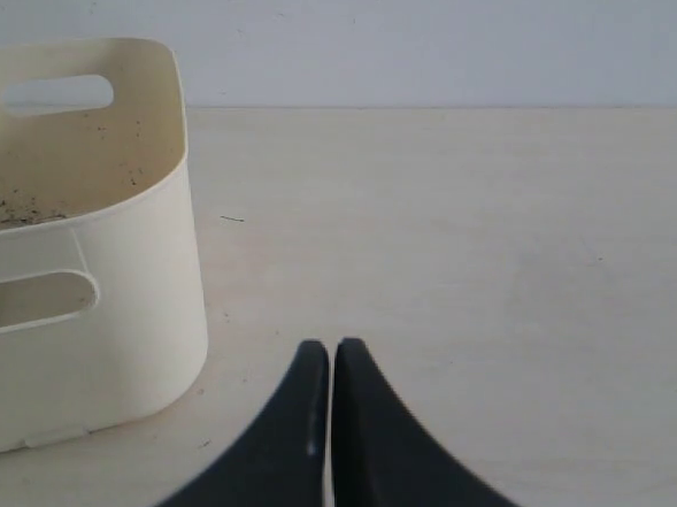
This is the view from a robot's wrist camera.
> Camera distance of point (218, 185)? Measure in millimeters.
around 522 millimeters
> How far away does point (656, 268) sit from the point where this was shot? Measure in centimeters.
around 41.7 centimeters
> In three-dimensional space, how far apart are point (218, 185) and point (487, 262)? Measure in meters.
around 0.252 meters
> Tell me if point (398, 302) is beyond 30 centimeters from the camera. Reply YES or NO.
YES
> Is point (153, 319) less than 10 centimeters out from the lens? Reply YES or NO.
NO
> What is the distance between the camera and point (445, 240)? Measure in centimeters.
around 44.8 centimeters
